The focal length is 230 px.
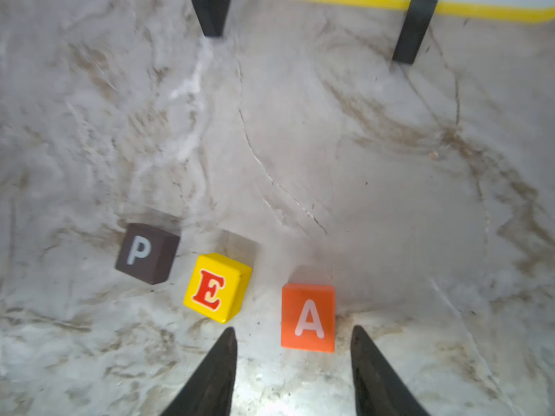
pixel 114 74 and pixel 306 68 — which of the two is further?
pixel 114 74

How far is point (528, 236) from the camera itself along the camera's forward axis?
0.12 metres

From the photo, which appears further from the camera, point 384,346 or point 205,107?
point 205,107

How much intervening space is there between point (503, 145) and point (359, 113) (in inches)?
3.27

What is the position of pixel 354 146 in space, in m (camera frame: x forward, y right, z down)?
(0.144, 0.049, -0.036)

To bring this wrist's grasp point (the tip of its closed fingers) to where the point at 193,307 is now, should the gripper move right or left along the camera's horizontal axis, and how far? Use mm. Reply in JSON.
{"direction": "left", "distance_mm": 55}

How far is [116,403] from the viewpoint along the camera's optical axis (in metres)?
0.16

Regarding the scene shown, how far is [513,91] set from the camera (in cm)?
12.5

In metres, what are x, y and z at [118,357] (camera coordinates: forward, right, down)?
(0.167, -0.107, 0.095)

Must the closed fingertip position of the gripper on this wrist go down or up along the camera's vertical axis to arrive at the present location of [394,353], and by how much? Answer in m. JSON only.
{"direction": "down", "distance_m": 0.026}

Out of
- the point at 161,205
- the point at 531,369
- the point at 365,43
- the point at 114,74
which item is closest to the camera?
the point at 531,369

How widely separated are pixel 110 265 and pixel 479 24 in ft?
0.94

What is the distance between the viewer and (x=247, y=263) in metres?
0.15

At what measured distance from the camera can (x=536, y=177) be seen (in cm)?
11.8

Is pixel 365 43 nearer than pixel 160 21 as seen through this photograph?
Yes

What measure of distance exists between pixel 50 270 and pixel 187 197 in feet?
0.40

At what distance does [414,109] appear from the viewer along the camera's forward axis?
138 millimetres

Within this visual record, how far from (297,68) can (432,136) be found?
0.319 ft

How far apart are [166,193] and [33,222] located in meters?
0.12

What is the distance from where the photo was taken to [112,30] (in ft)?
0.67

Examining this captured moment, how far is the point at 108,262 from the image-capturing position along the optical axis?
177 mm

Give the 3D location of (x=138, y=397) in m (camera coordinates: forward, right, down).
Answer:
(0.160, -0.090, 0.115)

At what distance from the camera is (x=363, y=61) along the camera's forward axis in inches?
5.86

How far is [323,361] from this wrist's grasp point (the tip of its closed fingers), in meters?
0.06

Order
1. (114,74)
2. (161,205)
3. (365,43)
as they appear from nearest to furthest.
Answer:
(365,43) < (161,205) < (114,74)

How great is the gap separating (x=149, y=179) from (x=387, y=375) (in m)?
0.18

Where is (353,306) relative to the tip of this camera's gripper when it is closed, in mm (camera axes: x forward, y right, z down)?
(39, 37, 4)
